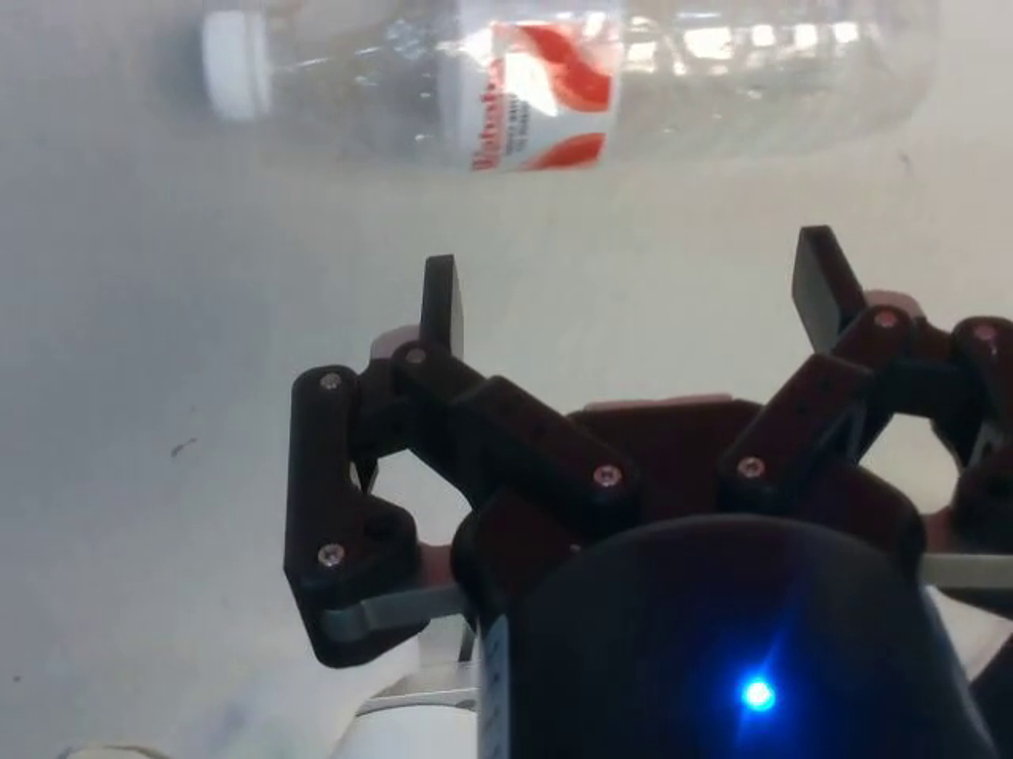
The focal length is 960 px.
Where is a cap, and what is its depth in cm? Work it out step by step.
Pixel: (233, 35)
Edges: (203, 67), (269, 64)
Size in the image = √((269 - 203)² + (67 - 64)²) = 66 px
True size ≈ 1.9 cm
Distance from the camera = focal length × true size / size in the image = 960 × 1.9 / 66 = 27.6 cm
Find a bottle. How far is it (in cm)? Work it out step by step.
Pixel: (469, 86)
Edges: (208, 86), (928, 86)
Size in the image = 928 - 208 = 720 px
True size ≈ 22.7 cm
Distance from the camera = focal length × true size / size in the image = 960 × 22.7 / 720 = 30.3 cm
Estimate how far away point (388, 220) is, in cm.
38.0
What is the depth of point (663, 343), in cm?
45.4
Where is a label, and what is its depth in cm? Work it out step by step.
Pixel: (540, 78)
Edges: (459, 86), (618, 86)
Size in the image = 618 - 459 = 159 px
True size ≈ 4.7 cm
Distance from the camera = focal length × true size / size in the image = 960 × 4.7 / 159 = 28.4 cm
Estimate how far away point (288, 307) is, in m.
0.401
